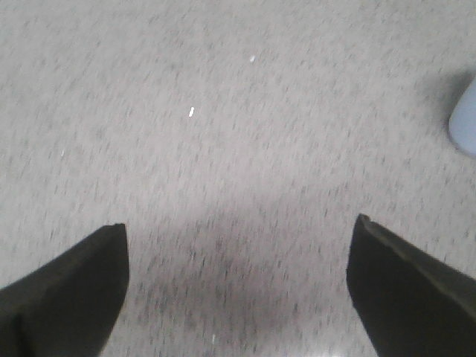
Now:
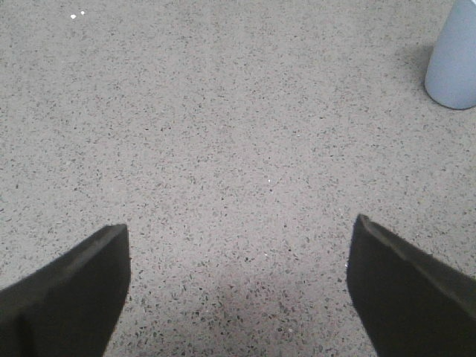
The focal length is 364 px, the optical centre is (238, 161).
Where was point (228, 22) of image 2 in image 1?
[224, 44]
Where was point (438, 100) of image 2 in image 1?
[462, 148]
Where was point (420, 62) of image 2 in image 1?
[443, 96]
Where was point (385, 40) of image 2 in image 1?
[404, 66]
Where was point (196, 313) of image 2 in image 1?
out of view
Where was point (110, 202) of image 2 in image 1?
hidden
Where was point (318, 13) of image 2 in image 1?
[328, 29]
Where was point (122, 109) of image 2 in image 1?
[107, 167]
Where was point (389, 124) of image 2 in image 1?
[407, 181]
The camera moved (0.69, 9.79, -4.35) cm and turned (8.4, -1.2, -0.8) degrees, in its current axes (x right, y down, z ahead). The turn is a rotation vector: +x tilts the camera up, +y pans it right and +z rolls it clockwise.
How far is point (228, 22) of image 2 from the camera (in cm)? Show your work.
In image 1: (224, 44)
Lens distortion: small
Without the rotation = (224, 44) rotated by (-8.4, 1.2, 0.8) degrees = (233, 101)
Disparity in y = 101 − 22 = 79 px
Pixels from centre = 101 − 161 = -60 px
Depth = (focal length × move down − pixels from centre × move ahead) / disparity = (364 × 9.79 − (-60) × (-4.35)) / 79 = (3563.56 − 261) / 79 = 3302.56 / 79 = 41.8 cm
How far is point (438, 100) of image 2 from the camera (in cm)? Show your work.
In image 1: (462, 148)
Lens distortion: small
Without the rotation = (462, 148) rotated by (-8.4, 1.2, 0.8) degrees = (474, 205)
Disparity in y = 205 − 100 = 105 px
Pixels from centre = 205 − 161 = 44 px
Depth = (focal length × move down − pixels from centre × move ahead) / disparity = (364 × 9.79 − 44 × (-4.35)) / 105 = (3563.56 − (-191.4)) / 105 = 3754.96 / 105 = 35.8 cm
